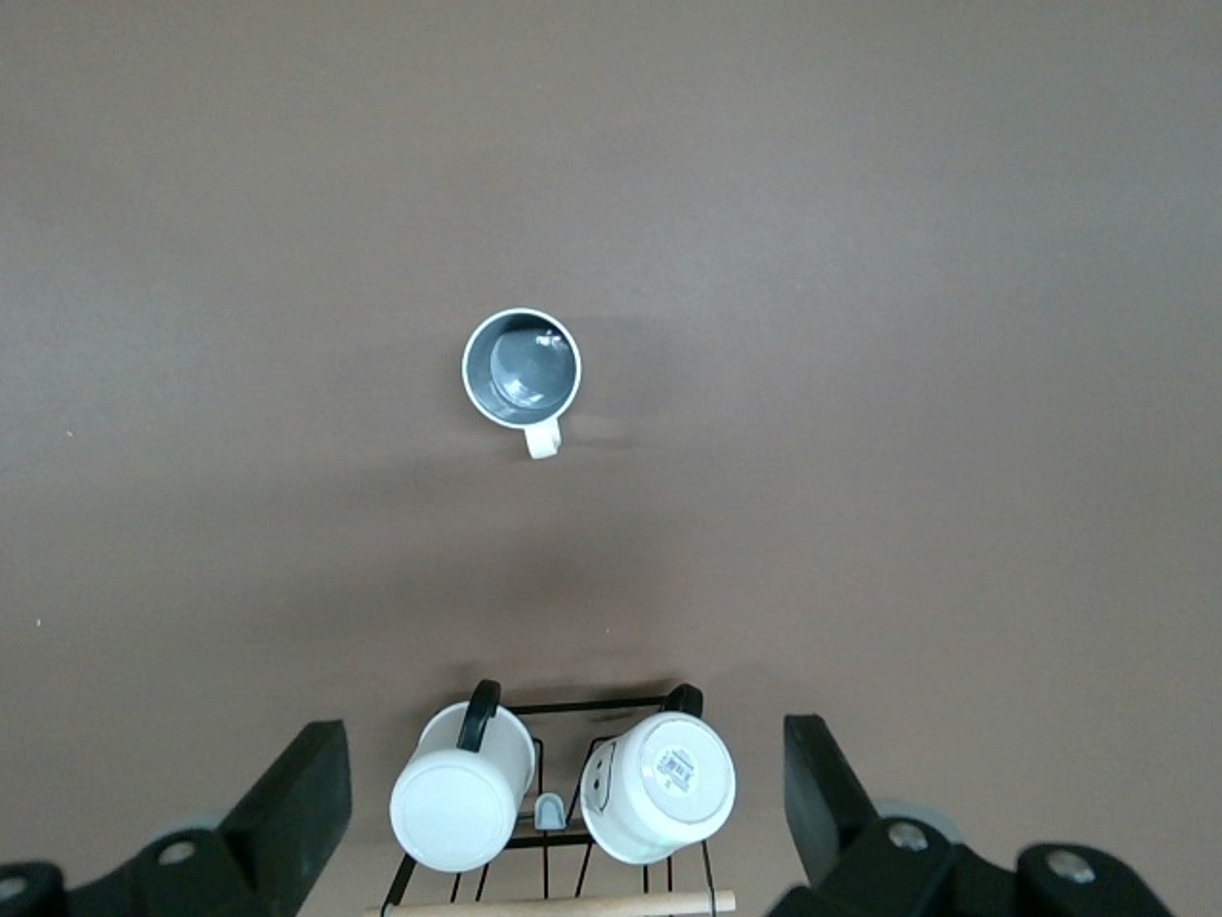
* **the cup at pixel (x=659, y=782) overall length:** 11.8 cm.
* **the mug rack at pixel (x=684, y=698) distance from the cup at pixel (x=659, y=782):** 8.2 cm.
